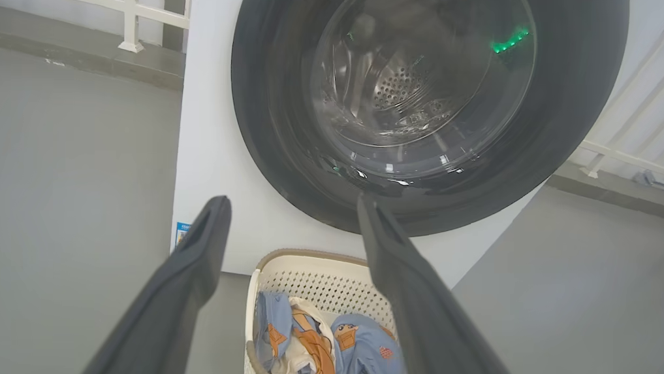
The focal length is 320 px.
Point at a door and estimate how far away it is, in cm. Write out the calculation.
Location: (278, 133)
Edge pixels: (231, 77), (616, 77)
Apparent size = 616 - 231 = 385 px
Real size ≈ 46.9 cm
Distance from the camera = focal length * real size / apparent size = 320 * 46.9 / 385 = 39.0 cm
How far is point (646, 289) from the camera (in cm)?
98.3
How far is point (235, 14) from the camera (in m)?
0.361
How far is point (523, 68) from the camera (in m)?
0.414
